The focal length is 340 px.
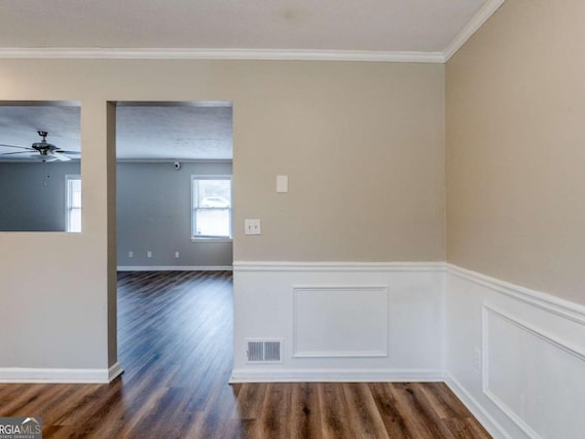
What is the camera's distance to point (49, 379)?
8.18ft

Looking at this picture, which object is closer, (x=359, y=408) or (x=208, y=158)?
(x=359, y=408)

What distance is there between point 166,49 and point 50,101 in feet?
3.05

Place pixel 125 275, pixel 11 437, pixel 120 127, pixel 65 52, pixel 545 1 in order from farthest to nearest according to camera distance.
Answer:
pixel 125 275
pixel 120 127
pixel 65 52
pixel 11 437
pixel 545 1

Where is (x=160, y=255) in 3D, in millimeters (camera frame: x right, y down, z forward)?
(-2948, 809, 7680)

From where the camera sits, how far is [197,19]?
6.63 feet

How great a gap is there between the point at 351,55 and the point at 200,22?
1.03 metres

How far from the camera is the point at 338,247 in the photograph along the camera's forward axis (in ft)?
8.02

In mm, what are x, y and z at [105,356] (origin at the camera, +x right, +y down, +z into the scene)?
(-1354, 992, 2494)

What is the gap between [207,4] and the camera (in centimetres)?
188

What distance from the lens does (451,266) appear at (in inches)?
91.4

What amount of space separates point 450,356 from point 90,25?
3.20 m

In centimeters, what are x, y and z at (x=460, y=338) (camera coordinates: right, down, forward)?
(112, 80, 221)

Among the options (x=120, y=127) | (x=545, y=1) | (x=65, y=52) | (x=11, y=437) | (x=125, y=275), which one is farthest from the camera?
(x=125, y=275)

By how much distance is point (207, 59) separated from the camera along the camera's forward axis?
96.3 inches

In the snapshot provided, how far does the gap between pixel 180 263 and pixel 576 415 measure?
7.35 meters

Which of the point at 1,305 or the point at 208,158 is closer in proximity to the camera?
the point at 1,305

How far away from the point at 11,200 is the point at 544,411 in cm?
986

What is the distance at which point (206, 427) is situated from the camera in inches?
76.1

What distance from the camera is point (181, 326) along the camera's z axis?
3779 millimetres

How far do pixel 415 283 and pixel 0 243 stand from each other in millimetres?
3024

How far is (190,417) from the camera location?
203 centimetres

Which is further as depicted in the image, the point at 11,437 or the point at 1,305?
the point at 1,305
